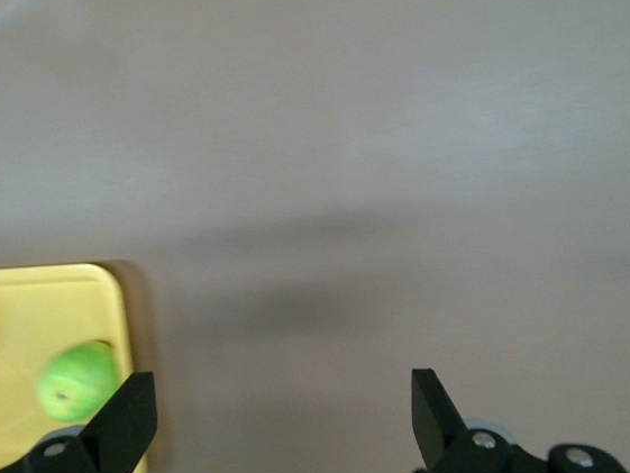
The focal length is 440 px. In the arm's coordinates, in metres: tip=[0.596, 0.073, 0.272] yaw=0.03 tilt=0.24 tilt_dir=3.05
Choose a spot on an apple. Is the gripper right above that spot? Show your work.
Apple: pixel (76, 383)
Spot straight below the gripper: (363, 256)
Error right in the picture ≈ -0.283 m
Error up in the picture ≈ -0.128 m
Picture right, in the arm's axes = (cos(yaw), sin(yaw)) = (cos(0.03), sin(0.03)) = (1.000, 0.030)
Picture up, in the arm's axes = (-sin(yaw), cos(yaw)) = (-0.030, 1.000)
Move = error right × picture right + error up × picture up = -0.283 × (1.000, 0.030) + (-0.128) × (-0.030, 1.000) = (-0.279, -0.136) m
New position = tip + move = (0.596, 0.073) + (-0.279, -0.136) = (0.317, -0.063) m
Length of the move = √((-0.279)² + (-0.136)²) = 0.310 m
Lined up (within 0.02 m)? 0.310 ≥ 0.02, so no
